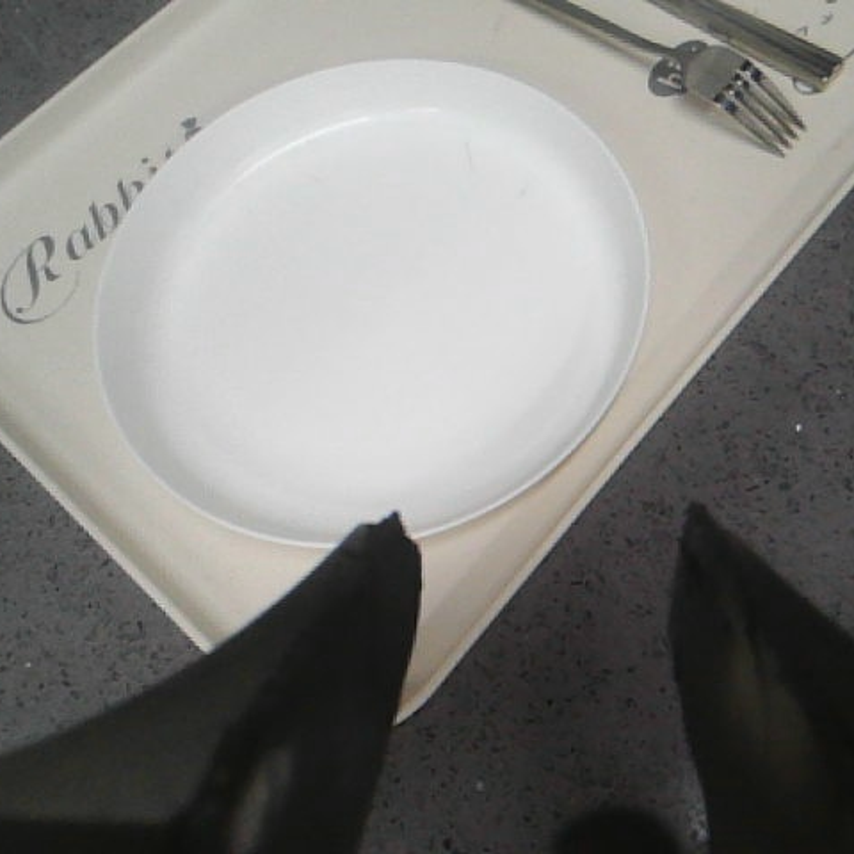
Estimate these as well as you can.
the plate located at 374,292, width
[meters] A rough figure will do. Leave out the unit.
0.18
